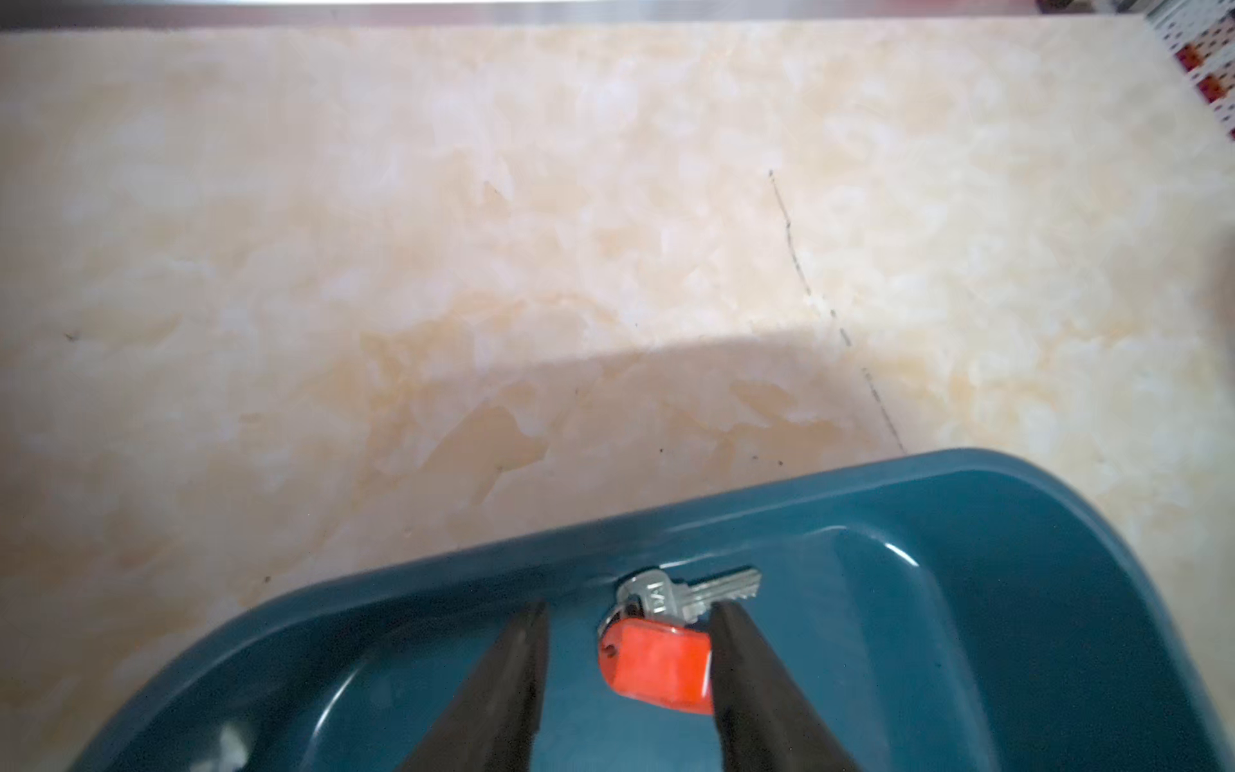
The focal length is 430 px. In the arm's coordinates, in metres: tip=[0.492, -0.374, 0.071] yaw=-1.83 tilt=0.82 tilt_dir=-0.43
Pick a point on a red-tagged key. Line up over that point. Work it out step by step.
Red-tagged key: pixel (653, 655)
Where the gripper would land: (595, 598)
Gap right in the picture ~ 0.017 m
Gap up in the picture ~ -0.015 m
Picture right, in the arm's axes = (cos(yaw), sin(yaw)) = (cos(-1.83), sin(-1.83)) = (-0.256, -0.967)
Picture up, in the arm's axes = (-sin(yaw), cos(yaw)) = (0.967, -0.256)
Move = gap right * picture right + gap up * picture up = 0.017 * (-0.256, -0.967) + (-0.015) * (0.967, -0.256) = (-0.019, -0.013) m
Target = tip + move = (0.492, -0.374) + (-0.019, -0.013) = (0.473, -0.387) m
Distance to move = sqrt((-0.019)**2 + (-0.013)**2) = 0.023 m
Already lined up (within 0.02 m)? 0.023 >= 0.02, so no
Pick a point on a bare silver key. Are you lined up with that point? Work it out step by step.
Bare silver key: pixel (675, 601)
Where the gripper would land: (595, 598)
Gap right in the picture ~ 0.027 m
Gap up in the picture ~ -0.001 m
Picture right, in the arm's axes = (cos(yaw), sin(yaw)) = (cos(-1.83), sin(-1.83)) = (-0.256, -0.967)
Picture up, in the arm's axes = (-sin(yaw), cos(yaw)) = (0.967, -0.256)
Move = gap right * picture right + gap up * picture up = 0.027 * (-0.256, -0.967) + (-0.001) * (0.967, -0.256) = (-0.008, -0.026) m
Target = tip + move = (0.492, -0.374) + (-0.008, -0.026) = (0.484, -0.400) m
Distance to move = sqrt((-0.008)**2 + (-0.026)**2) = 0.027 m
Lined up (within 0.02 m)? 0.027 >= 0.02, so no
